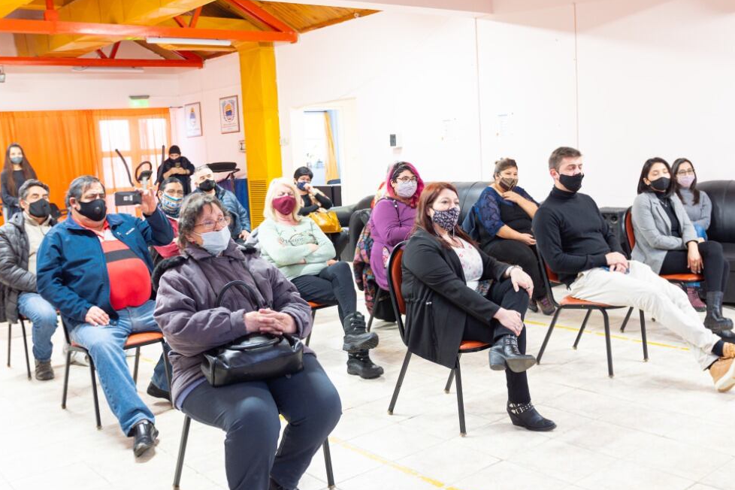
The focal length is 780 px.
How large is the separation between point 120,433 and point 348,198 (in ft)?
22.9

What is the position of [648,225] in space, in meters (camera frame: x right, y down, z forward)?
(1.81, -0.13, 5.09)

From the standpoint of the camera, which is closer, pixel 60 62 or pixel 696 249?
pixel 696 249

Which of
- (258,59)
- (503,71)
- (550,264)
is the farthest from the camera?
(258,59)

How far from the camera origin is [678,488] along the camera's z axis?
2.92 m

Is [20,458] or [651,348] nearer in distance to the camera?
[20,458]

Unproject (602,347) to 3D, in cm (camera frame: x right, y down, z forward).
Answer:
(146, 64, 489)

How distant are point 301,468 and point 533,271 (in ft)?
11.5

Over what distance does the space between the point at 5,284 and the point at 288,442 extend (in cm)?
291

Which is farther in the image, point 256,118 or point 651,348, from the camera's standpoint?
point 256,118

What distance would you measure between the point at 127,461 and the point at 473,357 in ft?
7.43

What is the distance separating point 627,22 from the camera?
23.1ft

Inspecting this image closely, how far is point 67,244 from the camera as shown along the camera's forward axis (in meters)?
3.94

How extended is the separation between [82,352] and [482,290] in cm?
209

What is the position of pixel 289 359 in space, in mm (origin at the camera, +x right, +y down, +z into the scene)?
(-275, 405, 2733)

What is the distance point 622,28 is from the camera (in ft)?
23.2

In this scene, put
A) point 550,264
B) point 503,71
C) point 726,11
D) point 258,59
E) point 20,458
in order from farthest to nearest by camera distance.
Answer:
point 258,59
point 503,71
point 726,11
point 550,264
point 20,458

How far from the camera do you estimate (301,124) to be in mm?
11519

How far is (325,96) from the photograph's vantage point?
34.5 ft

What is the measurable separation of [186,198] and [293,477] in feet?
3.74

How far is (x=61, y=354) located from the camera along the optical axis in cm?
555

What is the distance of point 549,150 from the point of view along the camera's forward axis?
25.7 ft

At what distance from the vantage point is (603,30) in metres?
7.23
